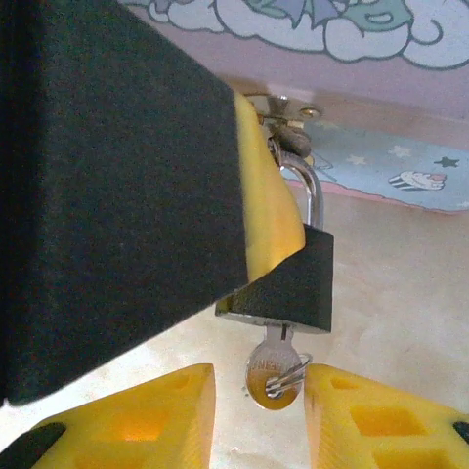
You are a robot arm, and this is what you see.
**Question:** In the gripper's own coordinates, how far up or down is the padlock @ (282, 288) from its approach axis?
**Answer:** The gripper's vertical error to the padlock @ (282, 288), expressed in its own frame, is 2.3 centimeters up.

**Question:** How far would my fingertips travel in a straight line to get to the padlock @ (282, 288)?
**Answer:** Distance is 2.4 centimeters.

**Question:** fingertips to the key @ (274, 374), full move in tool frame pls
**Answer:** It's 0.3 centimeters to the right, 0.1 centimeters up and 0.2 centimeters forward.

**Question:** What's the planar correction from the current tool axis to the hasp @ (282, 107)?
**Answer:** Jog 0.5 centimeters to the right and 6.1 centimeters up.

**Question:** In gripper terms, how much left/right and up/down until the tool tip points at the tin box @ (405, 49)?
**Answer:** Jog 3.0 centimeters to the right and 7.3 centimeters up.

